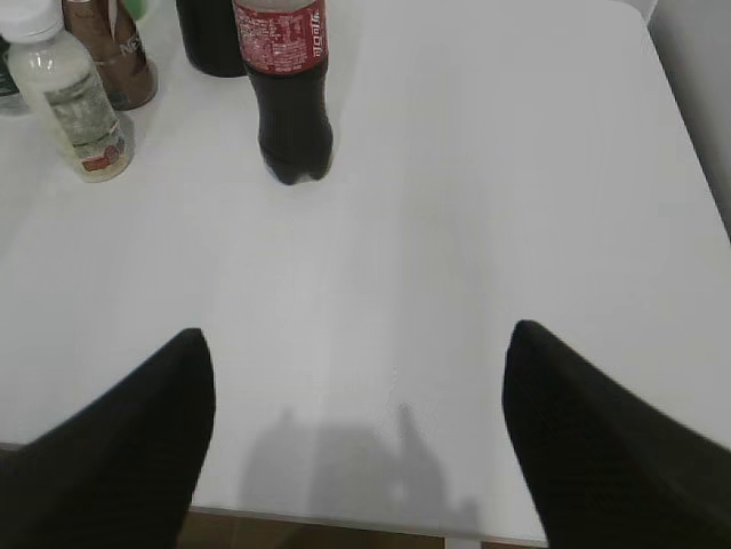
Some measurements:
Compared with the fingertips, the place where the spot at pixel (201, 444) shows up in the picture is lower.
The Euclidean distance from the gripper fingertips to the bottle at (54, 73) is 36 centimeters.
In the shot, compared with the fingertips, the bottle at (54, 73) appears higher.
